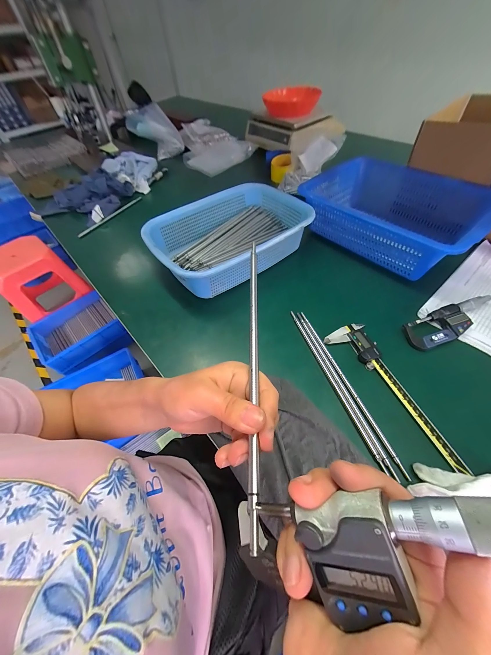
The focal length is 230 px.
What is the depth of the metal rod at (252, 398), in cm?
20.2
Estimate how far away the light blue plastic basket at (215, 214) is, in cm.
52.8
